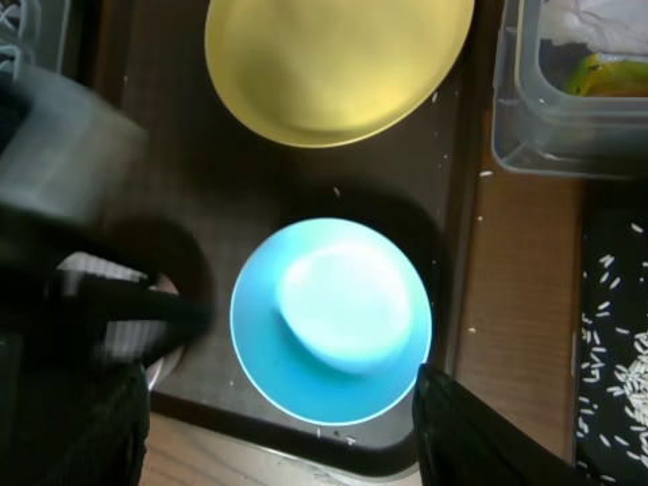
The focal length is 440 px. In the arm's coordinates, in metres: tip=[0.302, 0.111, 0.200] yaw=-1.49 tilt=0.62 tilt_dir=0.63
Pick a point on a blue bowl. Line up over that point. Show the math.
Blue bowl: at (331, 397)
Going straight down, the gripper lands at: (387, 322)
Error right in the image: about -0.034 m
Error up in the image: about -0.047 m
Image right, in the arm's axes = (cos(yaw), sin(yaw)) = (cos(-1.49), sin(-1.49)) = (0.081, -0.997)
Image up, in the arm's axes = (-sin(yaw), cos(yaw)) = (0.997, 0.081)
Move = error right * image right + error up * image up = -0.034 * (0.081, -0.997) + (-0.047) * (0.997, 0.081) = (-0.050, 0.030) m
Target = tip + move = (0.302, 0.111) + (-0.050, 0.030) = (0.252, 0.141) m
Length of the move = sqrt((-0.050)^2 + 0.030^2) = 0.058 m
Lined up already (within 0.02 m)? 0.058 >= 0.02, so no
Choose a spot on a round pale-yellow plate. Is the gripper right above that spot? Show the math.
Round pale-yellow plate: at (326, 66)
Going straight down, the gripper lands at: (387, 322)
Error right in the image: about -0.039 m
Error up in the image: about 0.179 m
Image right, in the arm's axes = (cos(yaw), sin(yaw)) = (cos(-1.49), sin(-1.49)) = (0.081, -0.997)
Image up, in the arm's axes = (-sin(yaw), cos(yaw)) = (0.997, 0.081)
Move = error right * image right + error up * image up = -0.039 * (0.081, -0.997) + 0.179 * (0.997, 0.081) = (0.175, 0.053) m
Target = tip + move = (0.302, 0.111) + (0.175, 0.053) = (0.477, 0.164) m
Length of the move = sqrt(0.175^2 + 0.053^2) = 0.183 m
Lined up (within 0.02 m)? 0.183 >= 0.02, so no
